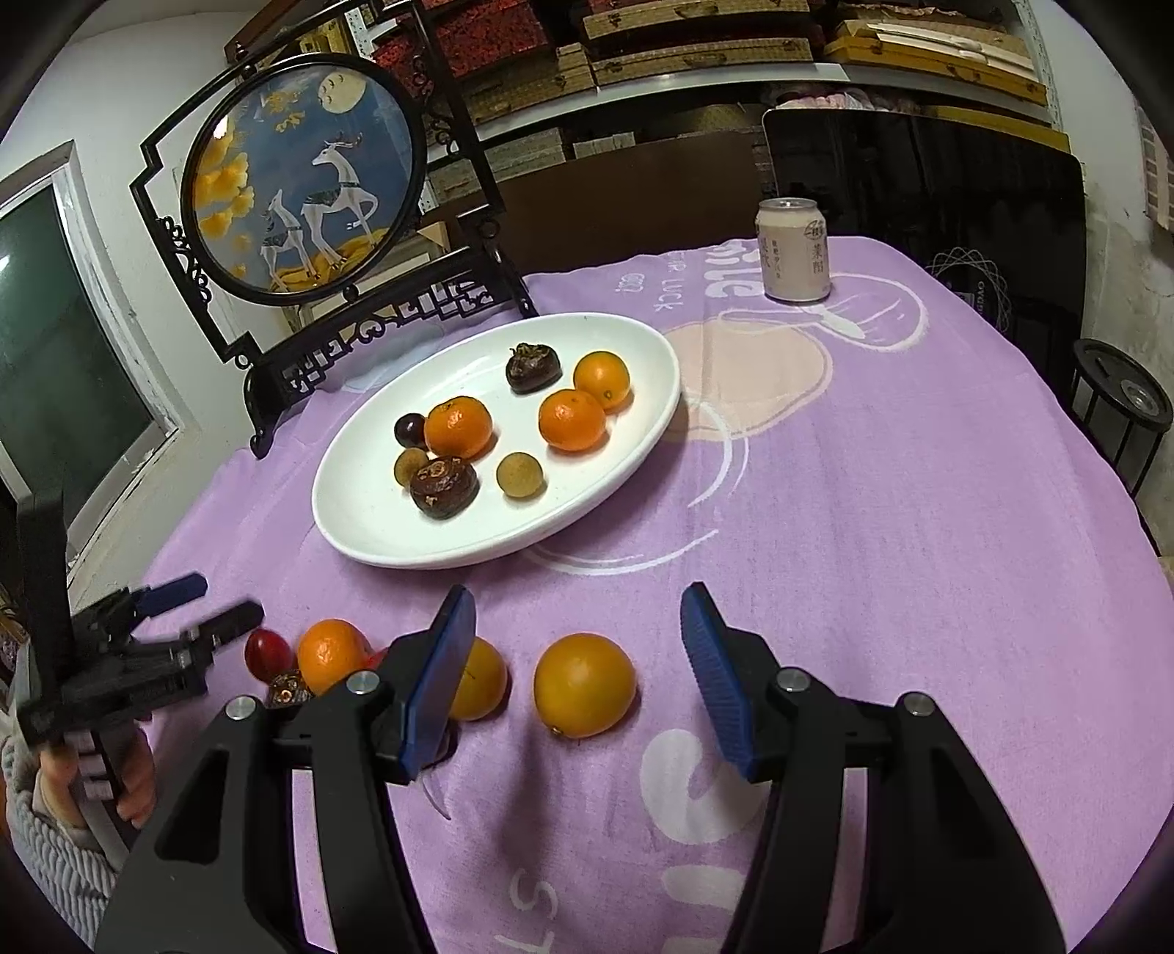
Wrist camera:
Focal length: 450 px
(1) Suppose the arm on whichever side of the frame is closer handles the white plate @ (368, 518). Is that the left-side arm? Answer in JSON.
Solution: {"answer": "yes"}
(2) If the photo were rotated 180 degrees, which side would the white plate @ (368, 518) end up on, right or left? Answer in JSON.
Solution: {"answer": "right"}
